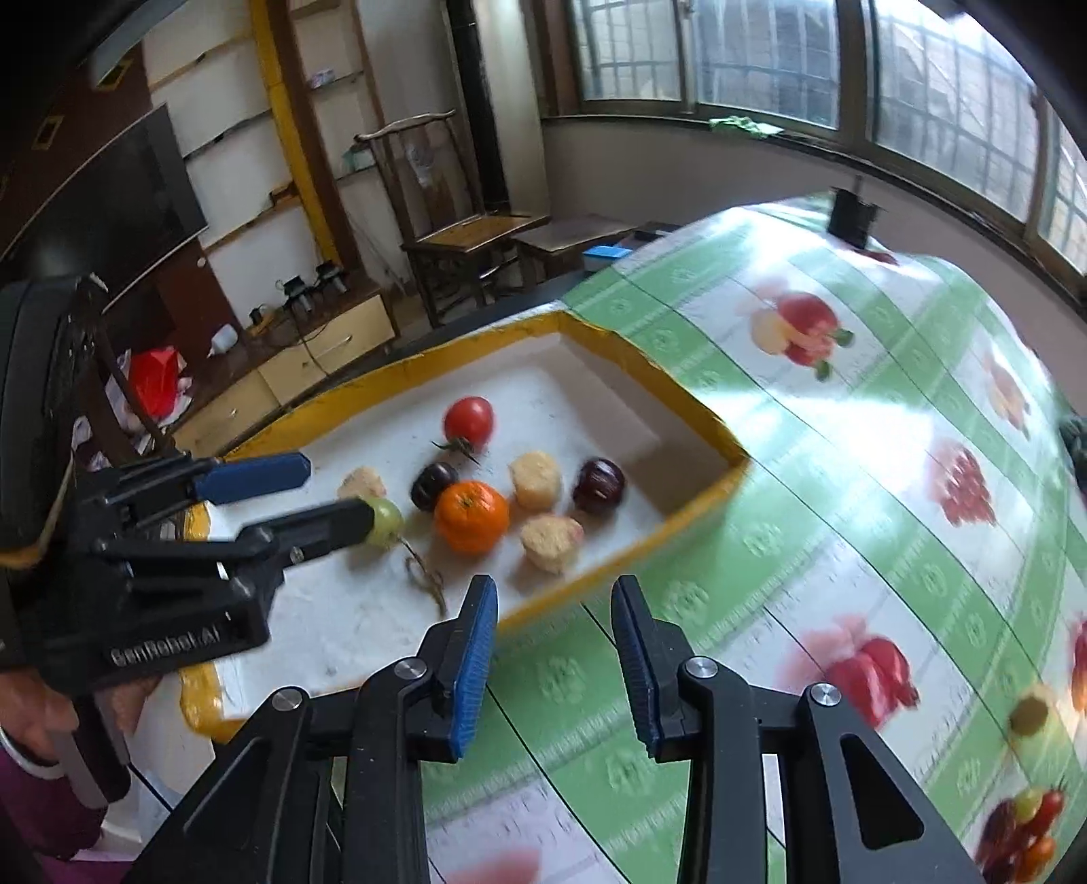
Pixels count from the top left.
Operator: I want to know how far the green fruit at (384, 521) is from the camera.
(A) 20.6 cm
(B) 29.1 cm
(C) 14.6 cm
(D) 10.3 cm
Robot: (A)
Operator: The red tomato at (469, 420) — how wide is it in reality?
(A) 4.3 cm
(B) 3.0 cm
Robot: (B)
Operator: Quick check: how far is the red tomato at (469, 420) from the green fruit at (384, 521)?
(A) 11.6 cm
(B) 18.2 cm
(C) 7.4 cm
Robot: (C)
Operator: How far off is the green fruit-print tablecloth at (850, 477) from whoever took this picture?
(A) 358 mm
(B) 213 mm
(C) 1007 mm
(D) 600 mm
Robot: (B)
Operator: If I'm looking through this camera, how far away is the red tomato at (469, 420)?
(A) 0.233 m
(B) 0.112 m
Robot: (A)
